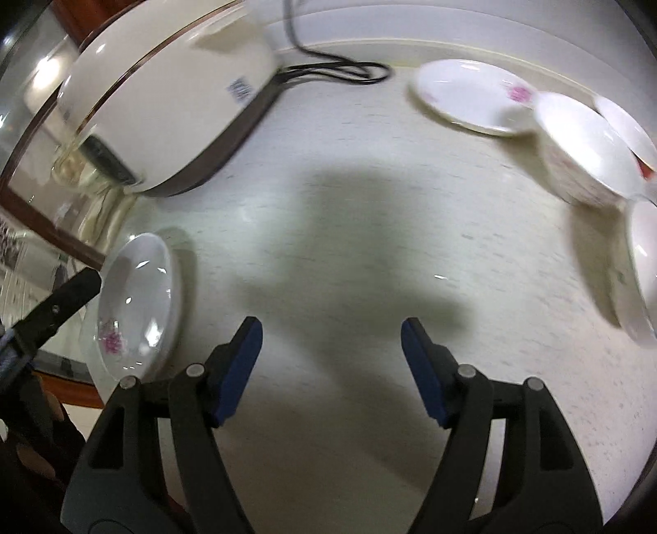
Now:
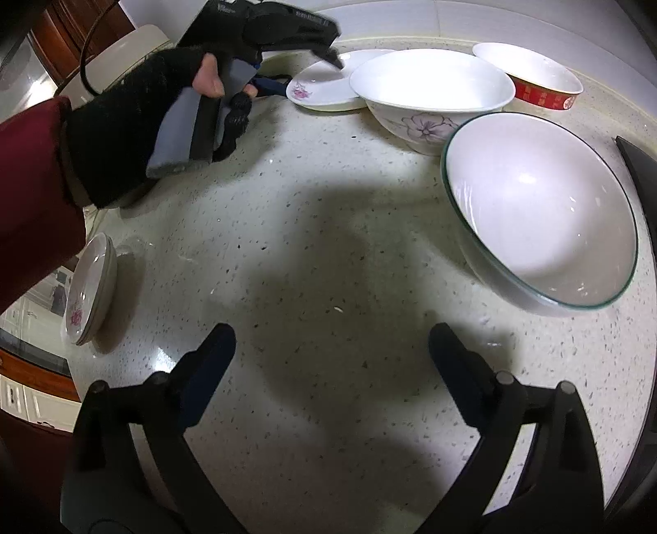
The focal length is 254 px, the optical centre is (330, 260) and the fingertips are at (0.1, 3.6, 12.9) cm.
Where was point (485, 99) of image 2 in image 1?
[618, 177]
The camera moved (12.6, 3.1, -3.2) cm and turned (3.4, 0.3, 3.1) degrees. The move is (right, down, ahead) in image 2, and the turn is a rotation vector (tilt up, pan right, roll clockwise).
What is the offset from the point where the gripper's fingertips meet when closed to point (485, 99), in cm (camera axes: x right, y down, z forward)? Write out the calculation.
In image 1: (618, 177)
Lens distortion: too large to triangulate
Depth by eye ~ 11.4 cm
Right of the camera ~ 9.8 cm
Down from the camera ~ -10.2 cm
Offset = (right, down, depth) - fingertips = (9.8, -10.2, 11.4) - (0.1, 3.6, 12.9) = (9.7, -13.8, -1.5) cm
Between the fingers? no
